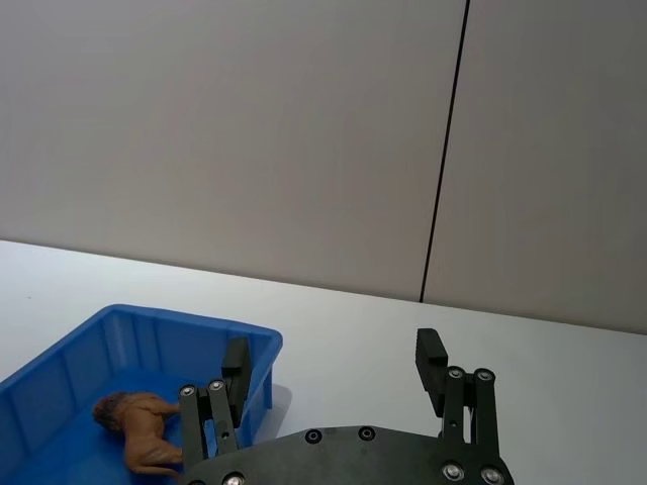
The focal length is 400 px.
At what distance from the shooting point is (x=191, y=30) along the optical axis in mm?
489

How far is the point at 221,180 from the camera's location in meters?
0.558

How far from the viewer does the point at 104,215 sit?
2.050 feet

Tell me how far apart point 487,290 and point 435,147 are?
207 millimetres

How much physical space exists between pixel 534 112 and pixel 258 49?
329mm

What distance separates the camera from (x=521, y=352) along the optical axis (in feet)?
1.520

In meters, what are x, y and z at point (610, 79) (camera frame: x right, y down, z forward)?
(0.302, -0.172, 0.413)

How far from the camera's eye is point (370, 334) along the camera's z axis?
0.483 meters

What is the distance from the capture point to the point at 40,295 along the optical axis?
525 millimetres

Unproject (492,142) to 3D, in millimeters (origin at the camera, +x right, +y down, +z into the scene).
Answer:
(201, -117, 463)

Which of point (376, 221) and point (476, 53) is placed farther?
point (376, 221)

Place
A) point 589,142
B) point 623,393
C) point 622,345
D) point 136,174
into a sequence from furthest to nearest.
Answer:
point 136,174 > point 622,345 > point 589,142 > point 623,393

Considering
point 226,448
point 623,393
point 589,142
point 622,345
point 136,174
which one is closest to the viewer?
point 226,448

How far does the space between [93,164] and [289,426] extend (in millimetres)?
485

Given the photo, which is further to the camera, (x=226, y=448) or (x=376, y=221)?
(x=376, y=221)

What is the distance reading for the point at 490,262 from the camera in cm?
51.8

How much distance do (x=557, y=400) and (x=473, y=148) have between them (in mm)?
287

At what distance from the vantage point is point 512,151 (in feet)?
1.514

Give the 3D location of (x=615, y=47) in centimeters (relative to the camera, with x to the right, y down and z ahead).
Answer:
(30.0, -19.9, 40.3)

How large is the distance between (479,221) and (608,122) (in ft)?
0.555

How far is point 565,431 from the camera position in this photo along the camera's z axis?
0.362 m

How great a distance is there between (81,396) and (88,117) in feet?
1.312
